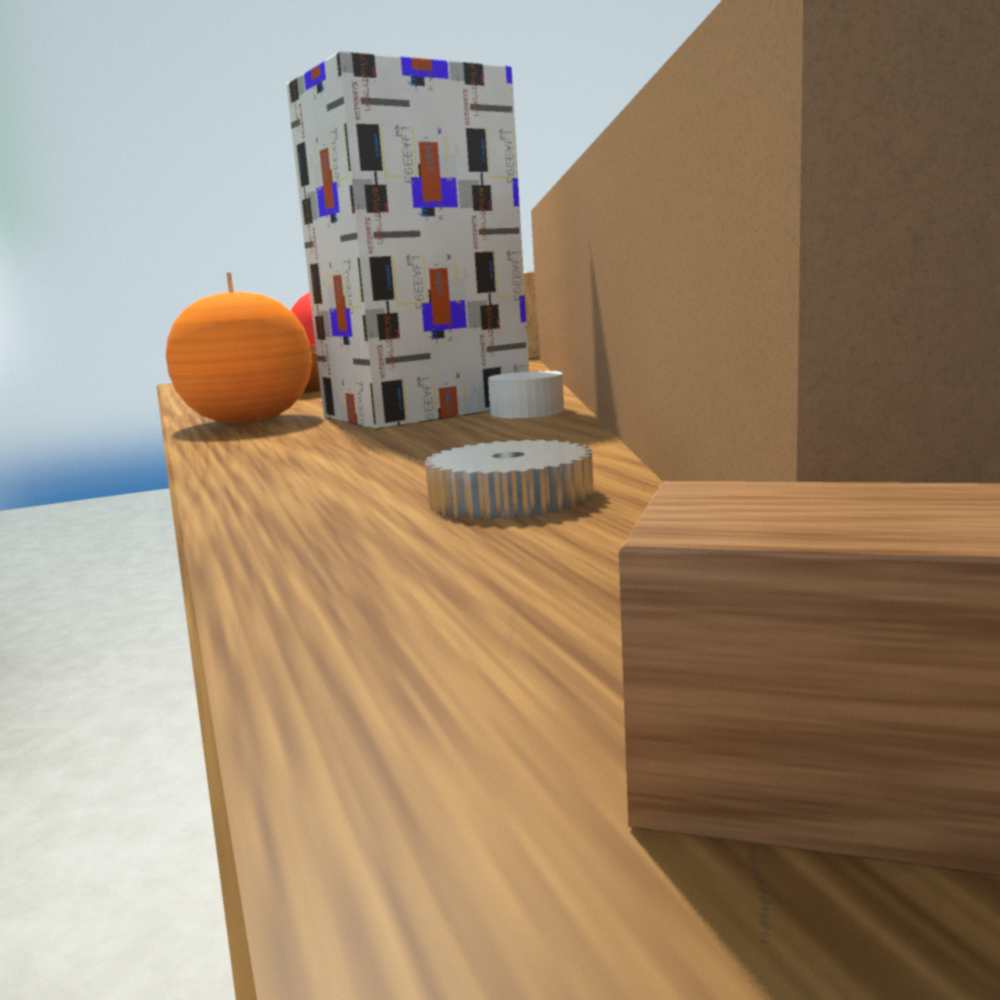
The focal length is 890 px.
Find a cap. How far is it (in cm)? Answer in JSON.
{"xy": [526, 394], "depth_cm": 43.4}
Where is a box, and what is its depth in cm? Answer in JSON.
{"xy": [410, 234], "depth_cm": 42.4}
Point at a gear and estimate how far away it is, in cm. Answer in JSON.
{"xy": [509, 479], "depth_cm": 25.0}
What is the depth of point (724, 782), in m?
0.10
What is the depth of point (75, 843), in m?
1.61
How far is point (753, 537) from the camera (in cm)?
10.0
